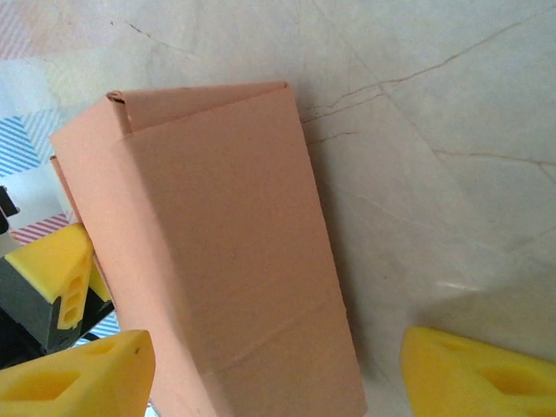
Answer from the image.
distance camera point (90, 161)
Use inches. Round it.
About 4 inches.
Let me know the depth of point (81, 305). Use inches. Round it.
It's 8 inches away.
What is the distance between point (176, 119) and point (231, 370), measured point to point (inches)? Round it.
They're about 2 inches apart.
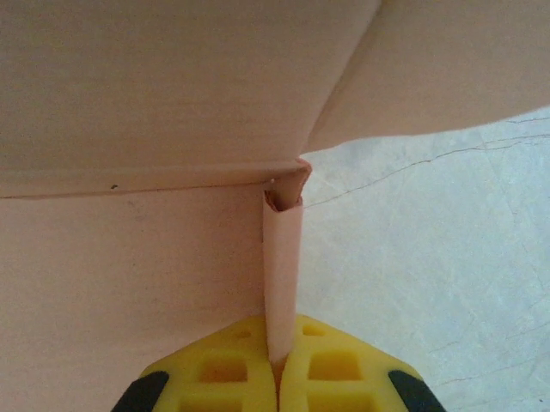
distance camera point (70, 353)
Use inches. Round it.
About 4 inches.
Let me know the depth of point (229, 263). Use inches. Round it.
It's 4 inches away.
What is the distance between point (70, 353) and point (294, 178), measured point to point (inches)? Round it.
They're about 3 inches apart.
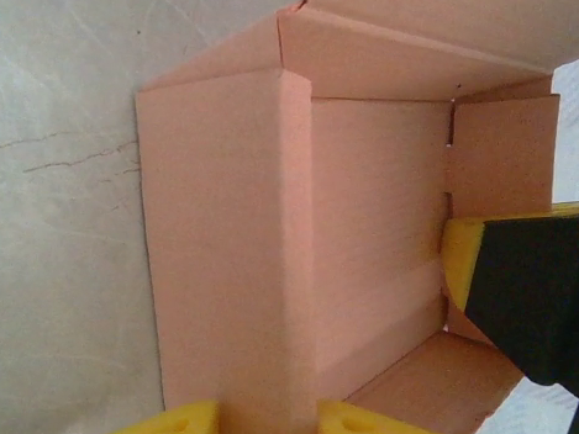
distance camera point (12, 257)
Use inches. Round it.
About 3 inches.
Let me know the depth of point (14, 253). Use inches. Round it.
It's 3 inches away.
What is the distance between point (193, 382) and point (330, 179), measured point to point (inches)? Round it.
They're about 3 inches apart.
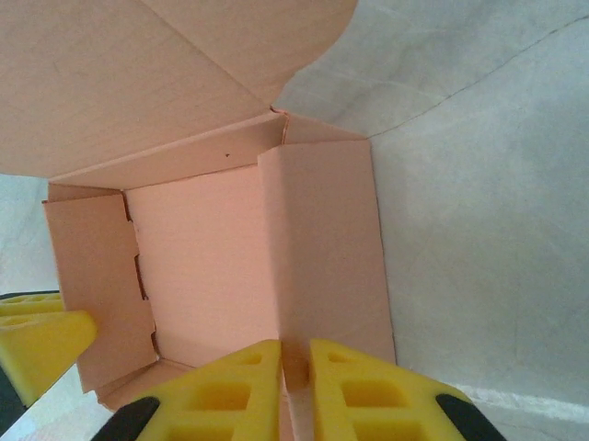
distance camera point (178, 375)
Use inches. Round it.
About 8 inches.
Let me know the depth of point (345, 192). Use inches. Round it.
It's 4 inches away.
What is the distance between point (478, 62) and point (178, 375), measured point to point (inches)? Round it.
They're about 8 inches apart.
